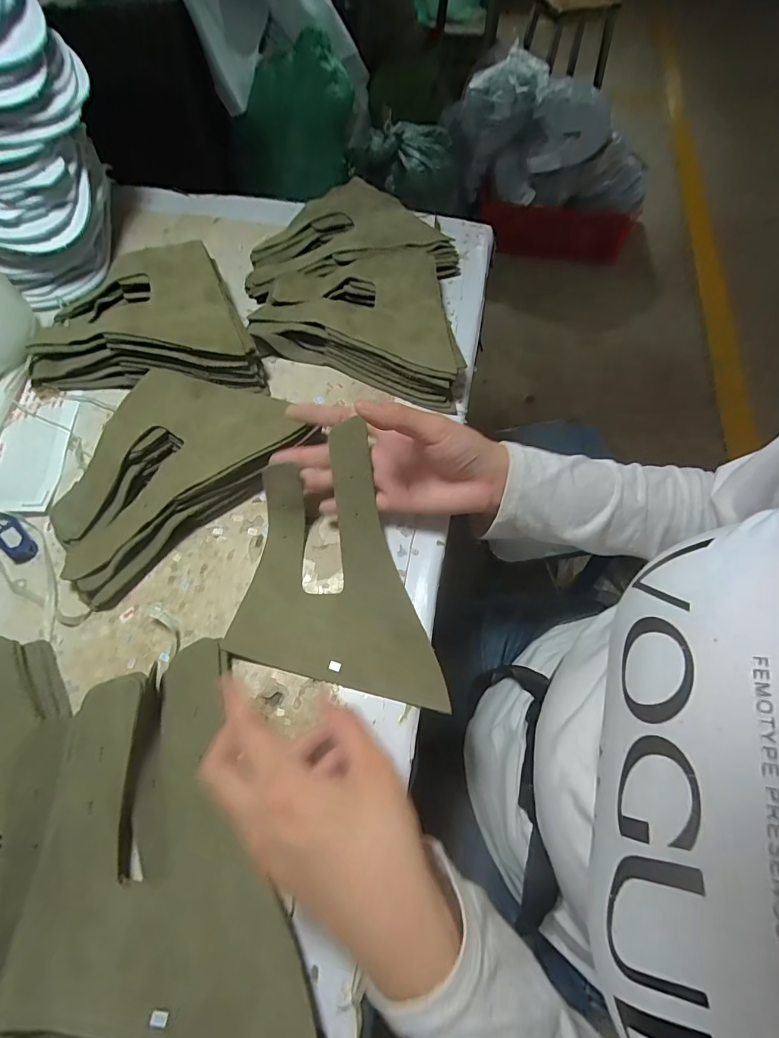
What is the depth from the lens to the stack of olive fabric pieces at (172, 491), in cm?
35.7
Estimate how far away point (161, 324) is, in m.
0.392
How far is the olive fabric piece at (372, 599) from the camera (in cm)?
31.9
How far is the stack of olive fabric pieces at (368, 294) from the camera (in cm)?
45.5
